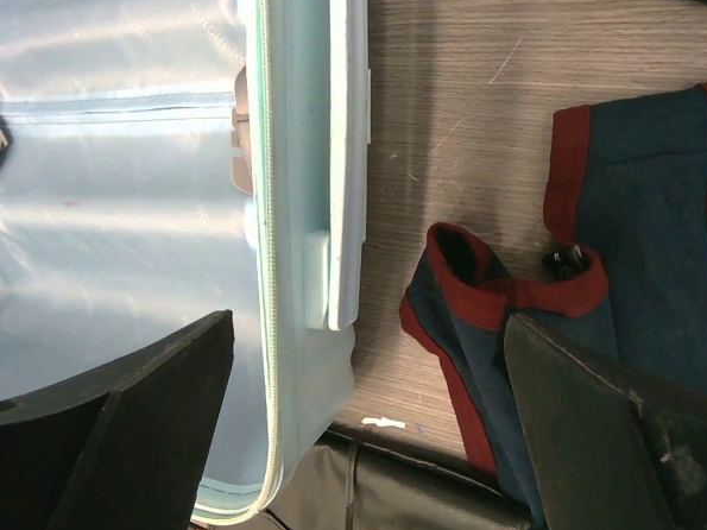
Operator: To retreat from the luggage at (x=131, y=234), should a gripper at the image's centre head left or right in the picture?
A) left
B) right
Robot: B
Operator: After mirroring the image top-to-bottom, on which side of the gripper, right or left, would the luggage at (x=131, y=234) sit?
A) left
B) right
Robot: A
